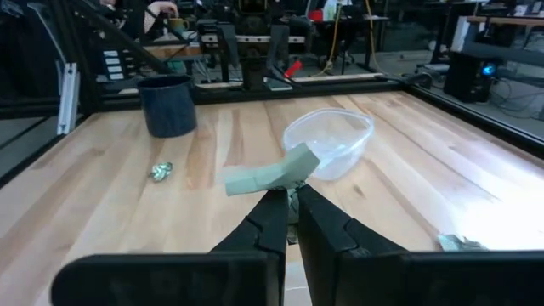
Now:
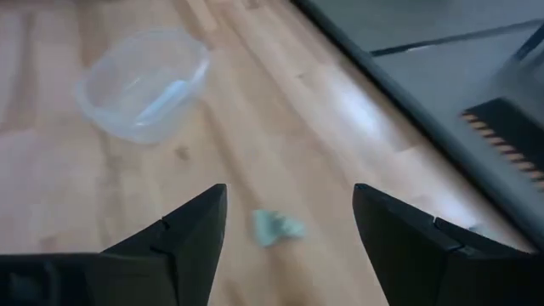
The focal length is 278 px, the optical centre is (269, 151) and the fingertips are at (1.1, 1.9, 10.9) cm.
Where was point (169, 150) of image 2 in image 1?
[346, 187]
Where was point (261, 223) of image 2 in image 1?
[449, 245]
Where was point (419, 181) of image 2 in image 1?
out of view
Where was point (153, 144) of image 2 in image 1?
[332, 182]
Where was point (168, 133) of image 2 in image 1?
[343, 176]
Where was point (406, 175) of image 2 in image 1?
out of view
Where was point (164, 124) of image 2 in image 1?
[338, 170]
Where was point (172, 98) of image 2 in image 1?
[343, 149]
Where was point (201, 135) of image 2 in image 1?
[369, 181]
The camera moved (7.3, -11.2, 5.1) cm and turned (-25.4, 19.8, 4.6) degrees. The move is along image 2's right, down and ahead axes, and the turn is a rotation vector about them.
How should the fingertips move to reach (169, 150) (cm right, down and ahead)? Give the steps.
In image 1: (346, 187)
Lens distortion: small
Corrected for the turn = (346, 187) rotated by (25.4, -19.8, -4.6) degrees = (245, 58)
Shift in y = 58 − 150 = -92 px
Pixels from centre = 58 − 151 = -93 px
Depth = (focal length × move down − pixels from centre × move ahead) ÷ shift = (278 × (-11.2) − (-93) × 5.1) ÷ (-92) = (-3113.6 − (-474.3)) ÷ (-92) = -2639.3 ÷ (-92) = 28.7 cm
Right of the camera = (x − centre x) × depth ÷ focal length = (169 − 269) × 28.7 ÷ 278 = -10.3 cm
Down from the camera = (y − centre y) × depth ÷ focal length = (150 − 151) × 28.7 ÷ 278 = -0.1 cm
Offset = (right, down, depth) − fingertips = (-10.3, -0.1, 28.7) − (1.1, 1.9, 10.9) = (-11.4, -2.0, 17.8) cm
Between the fingers? no
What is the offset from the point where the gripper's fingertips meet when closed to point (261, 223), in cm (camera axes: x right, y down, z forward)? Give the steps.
In image 1: (449, 245)
Lens distortion: small
Corrected for the turn = (449, 245) rotated by (25.4, -19.8, -4.6) degrees = (330, 105)
Shift in y = 105 − 223 = -118 px
Pixels from centre = 105 − 151 = -46 px
Depth = (focal length × move down − pixels from centre × move ahead) ÷ shift = (278 × (-11.2) − (-46) × 5.1) ÷ (-118) = (-3113.6 − (-234.6)) ÷ (-118) = -2879 ÷ (-118) = 24.4 cm
Right of the camera = (x − centre x) × depth ÷ focal length = (261 − 269) × 24.4 ÷ 278 = -0.7 cm
Down from the camera = (y − centre y) × depth ÷ focal length = (223 − 151) × 24.4 ÷ 278 = 6.3 cm
Offset = (right, down, depth) − fingertips = (-0.7, 6.3, 24.4) − (1.1, 1.9, 10.9) = (-1.8, 4.4, 13.5) cm
Between the fingers? no
